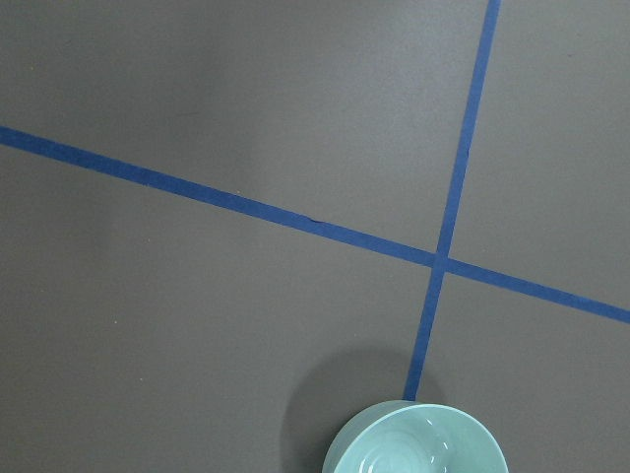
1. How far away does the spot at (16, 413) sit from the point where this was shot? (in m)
0.258m
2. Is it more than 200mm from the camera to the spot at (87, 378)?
Yes
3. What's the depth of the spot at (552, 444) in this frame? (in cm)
34.0cm
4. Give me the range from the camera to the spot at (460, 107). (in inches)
13.0in
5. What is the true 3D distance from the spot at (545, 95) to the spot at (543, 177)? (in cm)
6.4cm
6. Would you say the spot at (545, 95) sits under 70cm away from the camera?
Yes
